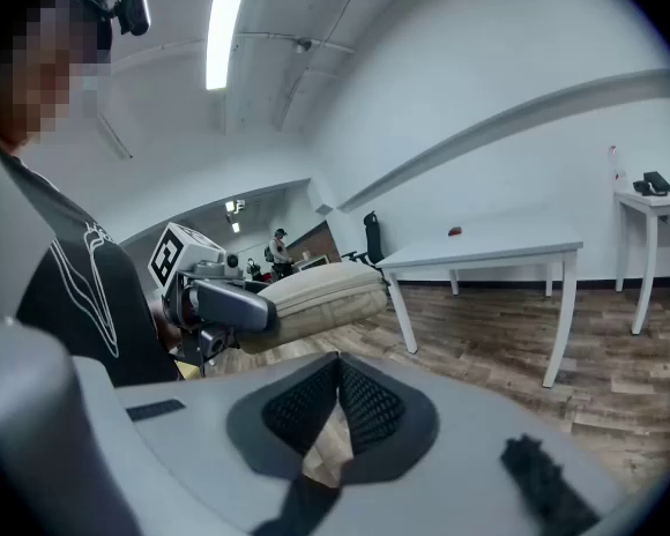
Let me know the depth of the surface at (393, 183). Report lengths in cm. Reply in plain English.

In this image, the depth of the surface at (393, 183) is roughly 176.9 cm.

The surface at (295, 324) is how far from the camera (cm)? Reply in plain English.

The surface at (295, 324) is at a depth of 13.3 cm.

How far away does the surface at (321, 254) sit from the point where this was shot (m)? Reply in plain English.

The surface at (321, 254) lies at roughly 4.028 m from the camera.

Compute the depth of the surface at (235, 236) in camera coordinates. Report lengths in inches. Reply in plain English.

The camera sees the surface at (235, 236) at a depth of 190.4 in.

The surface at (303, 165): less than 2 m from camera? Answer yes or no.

no

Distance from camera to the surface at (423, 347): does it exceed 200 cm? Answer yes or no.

no

